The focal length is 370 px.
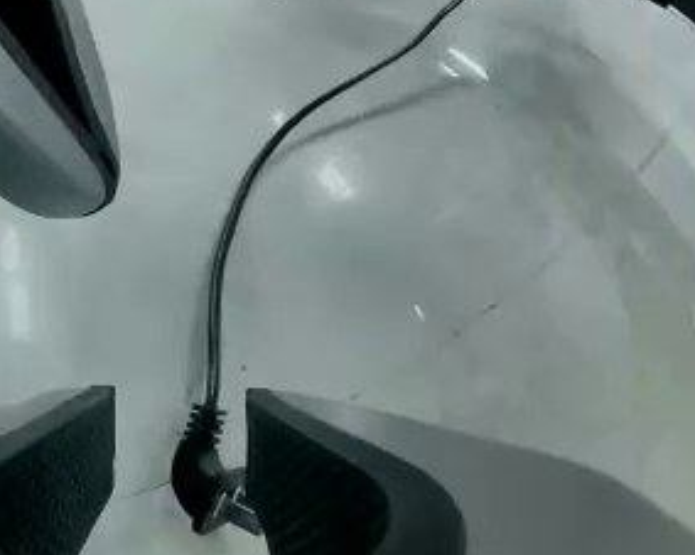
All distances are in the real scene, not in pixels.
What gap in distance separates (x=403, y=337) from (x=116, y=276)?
0.152m

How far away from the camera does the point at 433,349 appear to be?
202 mm

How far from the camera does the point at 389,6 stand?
341mm

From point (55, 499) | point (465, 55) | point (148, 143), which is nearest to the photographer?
point (55, 499)

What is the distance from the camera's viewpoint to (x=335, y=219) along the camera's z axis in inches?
8.62

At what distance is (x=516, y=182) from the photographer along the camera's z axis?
0.857 ft

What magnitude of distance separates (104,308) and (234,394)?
0.263 feet

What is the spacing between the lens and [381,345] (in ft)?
0.644

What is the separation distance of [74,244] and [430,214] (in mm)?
211

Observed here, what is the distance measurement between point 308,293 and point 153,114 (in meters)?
0.171

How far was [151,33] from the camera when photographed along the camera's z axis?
10.59 inches

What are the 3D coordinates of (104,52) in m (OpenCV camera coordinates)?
(-0.204, -0.205, 0.249)

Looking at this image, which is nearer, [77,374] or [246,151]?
[77,374]

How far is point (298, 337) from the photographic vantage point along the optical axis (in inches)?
7.39

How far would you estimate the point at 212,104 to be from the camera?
23.9cm

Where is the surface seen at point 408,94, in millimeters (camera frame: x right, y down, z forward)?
(54, -133, 279)

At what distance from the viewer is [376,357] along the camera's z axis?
193 mm

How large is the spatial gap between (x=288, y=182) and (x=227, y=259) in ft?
0.205

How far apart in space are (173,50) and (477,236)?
0.277m

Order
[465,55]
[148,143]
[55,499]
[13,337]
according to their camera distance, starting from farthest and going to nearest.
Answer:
1. [465,55]
2. [148,143]
3. [13,337]
4. [55,499]

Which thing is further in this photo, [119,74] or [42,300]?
[119,74]

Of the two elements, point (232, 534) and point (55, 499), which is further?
point (232, 534)

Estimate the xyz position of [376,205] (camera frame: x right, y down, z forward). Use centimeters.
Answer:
(1.8, -4.1, 23.0)
